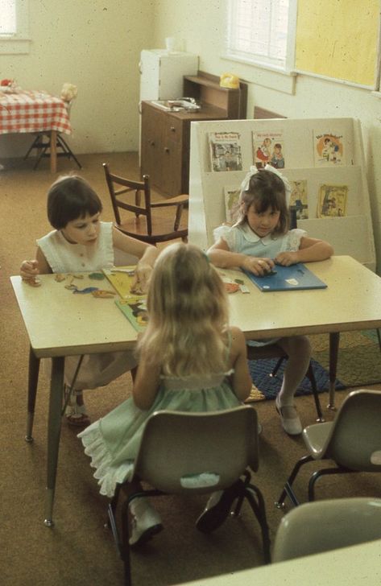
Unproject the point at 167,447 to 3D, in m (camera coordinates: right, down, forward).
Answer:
(-0.06, 0.37, 1.90)

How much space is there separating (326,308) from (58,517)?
1.05 meters

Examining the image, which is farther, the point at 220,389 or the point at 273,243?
the point at 273,243

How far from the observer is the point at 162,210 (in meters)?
6.03

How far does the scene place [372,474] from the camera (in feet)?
8.99

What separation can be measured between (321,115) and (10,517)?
10.7 feet

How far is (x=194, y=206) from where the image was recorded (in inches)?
162

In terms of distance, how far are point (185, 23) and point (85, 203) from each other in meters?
4.76

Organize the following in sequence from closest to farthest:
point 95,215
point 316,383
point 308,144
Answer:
point 95,215, point 316,383, point 308,144

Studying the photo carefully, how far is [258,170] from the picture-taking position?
115 inches

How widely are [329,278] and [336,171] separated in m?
1.76

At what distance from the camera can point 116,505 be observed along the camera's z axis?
2.31m

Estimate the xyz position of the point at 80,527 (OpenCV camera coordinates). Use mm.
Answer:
(-334, 716, 2395)

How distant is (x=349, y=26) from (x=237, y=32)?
1816 mm

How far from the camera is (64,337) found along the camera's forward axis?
2.14m

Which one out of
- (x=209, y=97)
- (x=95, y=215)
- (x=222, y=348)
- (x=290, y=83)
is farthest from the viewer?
(x=209, y=97)

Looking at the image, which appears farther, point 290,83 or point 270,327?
point 290,83

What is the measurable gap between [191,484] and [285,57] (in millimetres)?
3941

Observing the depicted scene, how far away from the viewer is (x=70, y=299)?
241cm

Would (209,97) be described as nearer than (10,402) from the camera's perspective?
No

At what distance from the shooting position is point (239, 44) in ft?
19.8

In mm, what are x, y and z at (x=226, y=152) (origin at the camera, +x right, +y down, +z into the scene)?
(187, -724, 4043)

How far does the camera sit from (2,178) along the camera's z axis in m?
6.92
